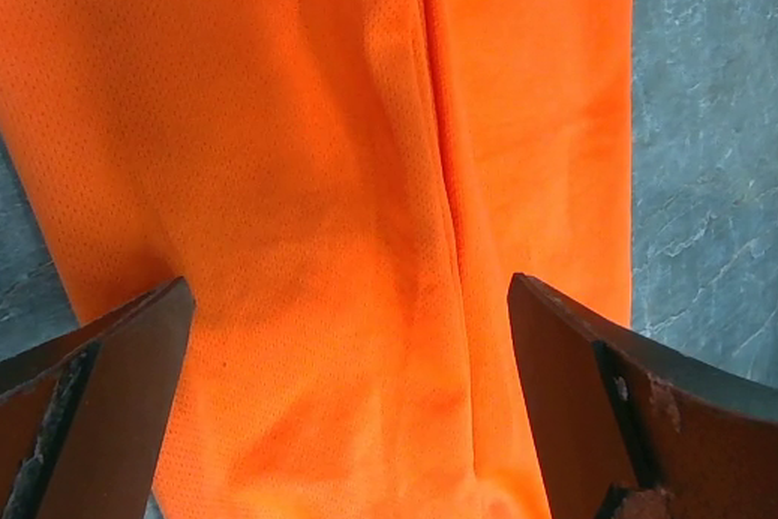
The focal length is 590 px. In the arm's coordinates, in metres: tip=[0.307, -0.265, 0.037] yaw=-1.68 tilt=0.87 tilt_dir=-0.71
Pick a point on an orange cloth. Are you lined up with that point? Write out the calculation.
Orange cloth: pixel (320, 89)
Where the gripper would land if it went straight down: (308, 274)
Gap right in the picture ≈ 0.003 m
Gap up in the picture ≈ 0.051 m
Picture right, in the arm's axes = (cos(yaw), sin(yaw)) = (cos(-1.68), sin(-1.68)) = (-0.109, -0.994)
Picture up, in the arm's axes = (-sin(yaw), cos(yaw)) = (0.994, -0.109)
Move = gap right × picture right + gap up × picture up = 0.003 × (-0.109, -0.994) + 0.051 × (0.994, -0.109) = (0.050, -0.009) m
New position = tip + move = (0.307, -0.265) + (0.050, -0.009) = (0.357, -0.274) m
Distance to move = √(0.050² + (-0.009)²) = 0.051 m
Lined up (within 0.02 m)? 0.051 ≥ 0.02, so no
